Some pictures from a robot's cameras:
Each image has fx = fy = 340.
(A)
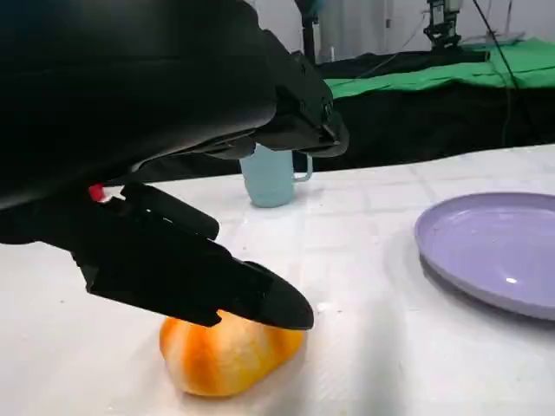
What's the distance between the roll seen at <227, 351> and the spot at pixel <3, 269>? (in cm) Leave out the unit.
38.6

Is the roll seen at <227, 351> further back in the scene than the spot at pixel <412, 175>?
no

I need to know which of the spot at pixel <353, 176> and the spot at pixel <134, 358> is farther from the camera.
spot at pixel <353, 176>

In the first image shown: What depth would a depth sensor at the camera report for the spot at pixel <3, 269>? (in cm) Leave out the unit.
43.1

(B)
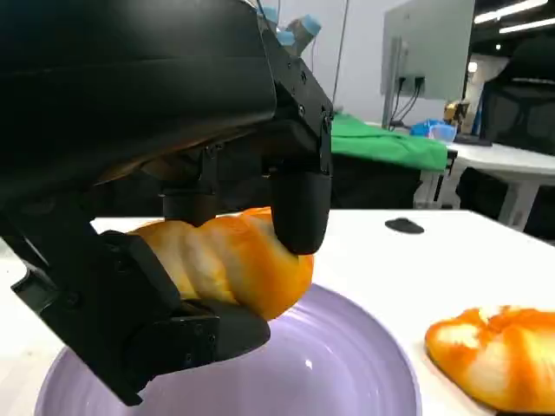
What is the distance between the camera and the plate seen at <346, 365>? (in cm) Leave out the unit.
23.2

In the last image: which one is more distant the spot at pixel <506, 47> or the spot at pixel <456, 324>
spot at pixel <506, 47>

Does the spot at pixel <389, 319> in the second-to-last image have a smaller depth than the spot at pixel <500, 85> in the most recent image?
yes

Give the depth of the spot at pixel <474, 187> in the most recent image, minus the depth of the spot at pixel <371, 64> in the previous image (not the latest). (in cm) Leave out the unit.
40.8

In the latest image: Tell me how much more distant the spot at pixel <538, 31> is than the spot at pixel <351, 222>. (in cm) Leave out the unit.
382.1

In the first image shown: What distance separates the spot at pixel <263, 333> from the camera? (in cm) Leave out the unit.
23.1

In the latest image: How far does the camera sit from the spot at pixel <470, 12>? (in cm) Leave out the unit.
99.5

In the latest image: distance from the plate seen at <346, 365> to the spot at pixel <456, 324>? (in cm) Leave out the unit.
8.7

